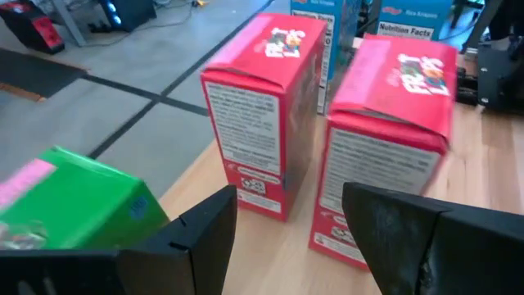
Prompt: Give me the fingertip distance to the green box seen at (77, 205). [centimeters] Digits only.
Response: 7

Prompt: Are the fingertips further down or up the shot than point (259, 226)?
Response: up

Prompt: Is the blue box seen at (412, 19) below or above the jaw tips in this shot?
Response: above

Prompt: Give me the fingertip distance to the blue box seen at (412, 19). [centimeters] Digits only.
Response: 16

